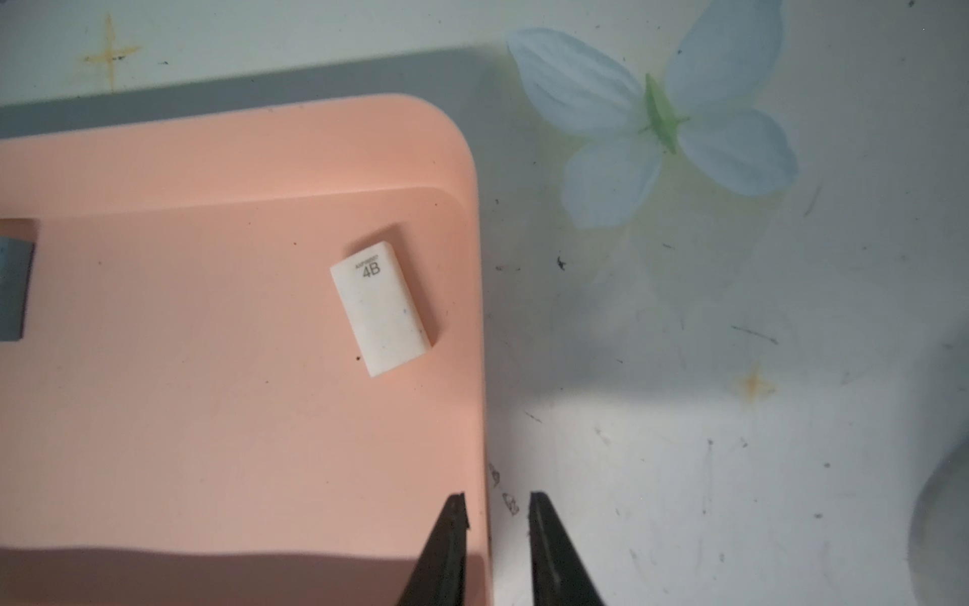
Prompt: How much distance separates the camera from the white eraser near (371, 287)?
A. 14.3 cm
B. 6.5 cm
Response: A

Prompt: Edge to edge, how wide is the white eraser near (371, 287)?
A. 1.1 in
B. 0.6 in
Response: A

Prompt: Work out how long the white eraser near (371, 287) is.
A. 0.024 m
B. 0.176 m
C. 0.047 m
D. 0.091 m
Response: C

